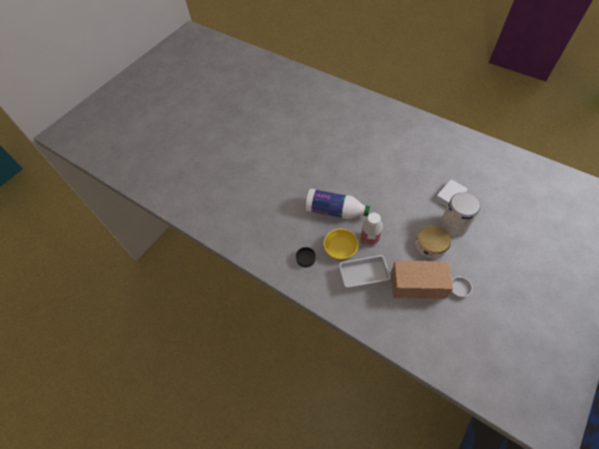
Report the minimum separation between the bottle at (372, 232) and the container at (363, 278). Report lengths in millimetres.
41mm.
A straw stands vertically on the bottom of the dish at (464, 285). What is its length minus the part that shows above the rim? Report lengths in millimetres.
14mm.
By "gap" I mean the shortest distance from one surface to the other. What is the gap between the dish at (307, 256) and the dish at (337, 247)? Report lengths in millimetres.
27mm.
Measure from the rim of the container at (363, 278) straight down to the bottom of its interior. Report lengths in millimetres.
28mm.
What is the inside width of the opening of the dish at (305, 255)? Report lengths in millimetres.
49mm.
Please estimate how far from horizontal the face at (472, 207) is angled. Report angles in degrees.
1°.
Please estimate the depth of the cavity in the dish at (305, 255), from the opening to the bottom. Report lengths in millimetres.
14mm.
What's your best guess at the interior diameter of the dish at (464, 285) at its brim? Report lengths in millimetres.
49mm.
